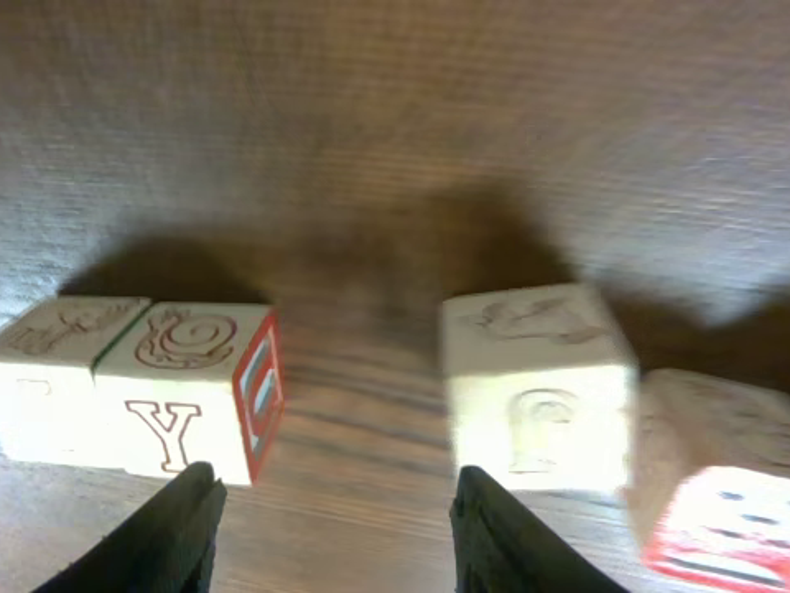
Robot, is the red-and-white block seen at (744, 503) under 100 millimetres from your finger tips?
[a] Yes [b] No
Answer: a
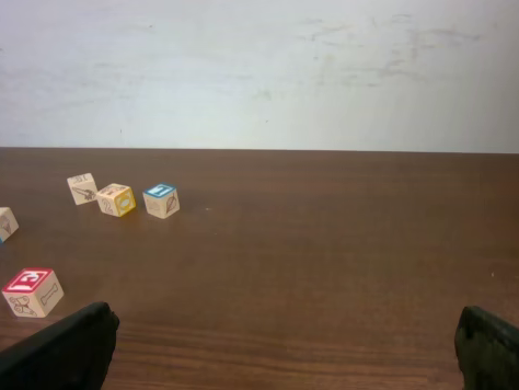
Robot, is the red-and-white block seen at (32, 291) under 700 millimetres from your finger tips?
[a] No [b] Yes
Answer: b
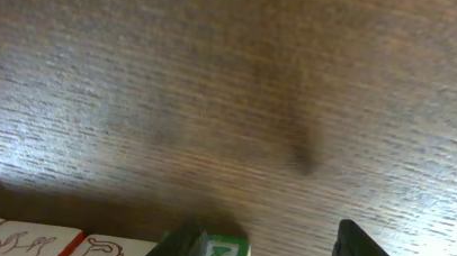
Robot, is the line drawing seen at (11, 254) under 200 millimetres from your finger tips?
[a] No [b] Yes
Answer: b
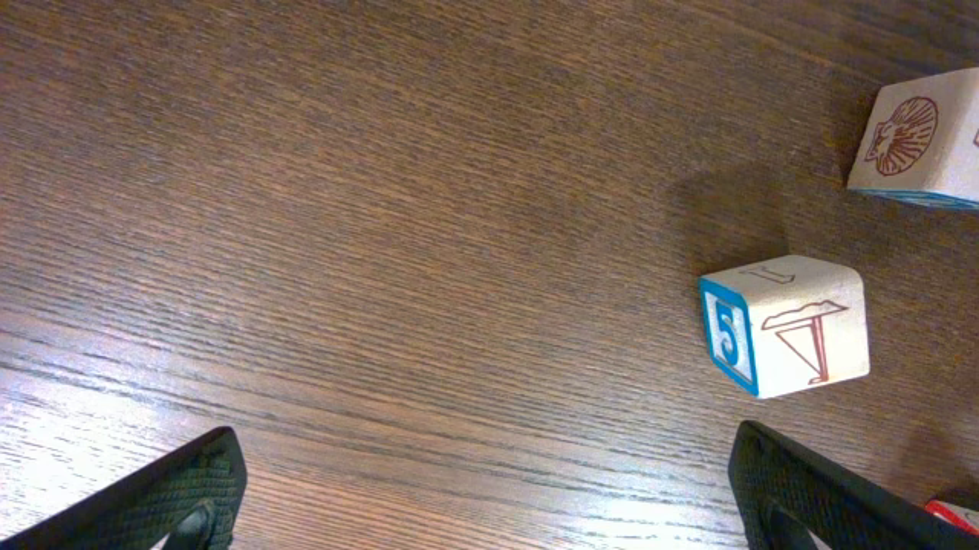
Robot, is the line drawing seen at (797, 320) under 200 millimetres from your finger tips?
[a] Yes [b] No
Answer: a
